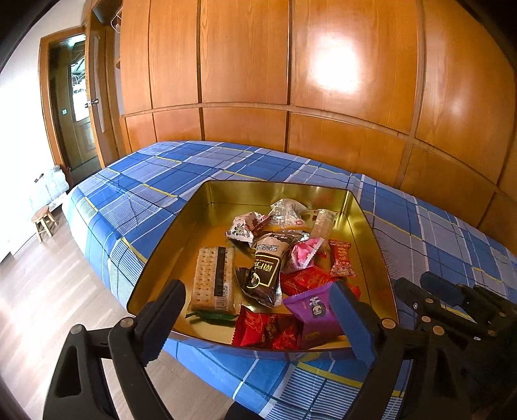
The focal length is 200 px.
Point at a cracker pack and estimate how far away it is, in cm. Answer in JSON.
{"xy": [211, 278], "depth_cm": 22.3}
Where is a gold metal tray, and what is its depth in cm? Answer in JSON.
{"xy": [206, 209], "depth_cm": 36.6}
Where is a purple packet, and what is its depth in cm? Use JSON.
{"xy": [315, 310], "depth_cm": 17.5}
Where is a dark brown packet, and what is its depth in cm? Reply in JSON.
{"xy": [266, 269], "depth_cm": 22.0}
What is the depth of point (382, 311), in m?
0.174
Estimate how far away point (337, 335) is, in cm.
17.3
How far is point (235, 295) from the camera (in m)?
0.221
